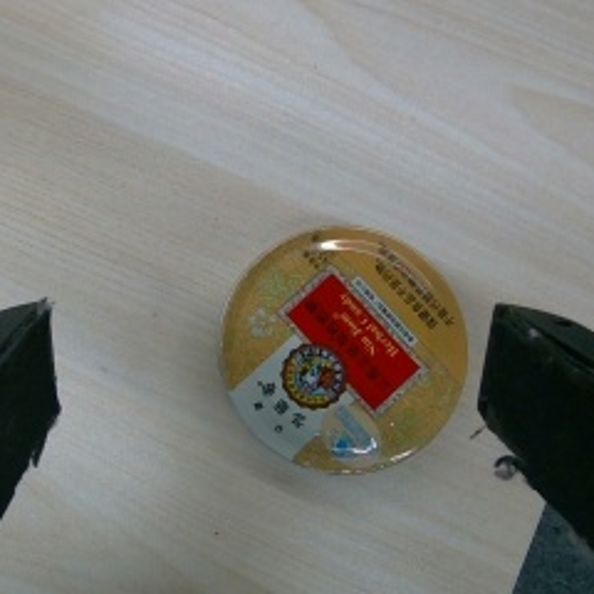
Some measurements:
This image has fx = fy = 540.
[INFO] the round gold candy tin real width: 68 millimetres
